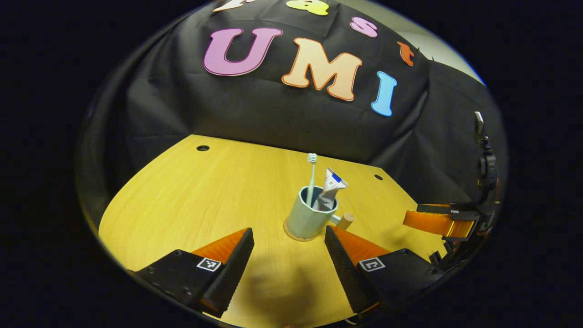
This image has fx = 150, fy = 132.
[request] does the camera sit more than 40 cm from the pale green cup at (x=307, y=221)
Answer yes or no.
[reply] No.
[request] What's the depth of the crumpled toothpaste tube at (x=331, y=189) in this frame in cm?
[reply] 20.8 cm.
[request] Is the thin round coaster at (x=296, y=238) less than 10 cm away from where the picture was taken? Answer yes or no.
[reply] No.
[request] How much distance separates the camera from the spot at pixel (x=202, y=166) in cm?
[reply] 39.4 cm.
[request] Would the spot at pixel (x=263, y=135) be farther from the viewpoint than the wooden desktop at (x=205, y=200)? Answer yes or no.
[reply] Yes.
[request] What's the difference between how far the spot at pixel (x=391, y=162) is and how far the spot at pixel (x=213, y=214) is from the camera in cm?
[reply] 55.7 cm.
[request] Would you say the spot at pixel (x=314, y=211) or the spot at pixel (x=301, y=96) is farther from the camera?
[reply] The spot at pixel (x=301, y=96).
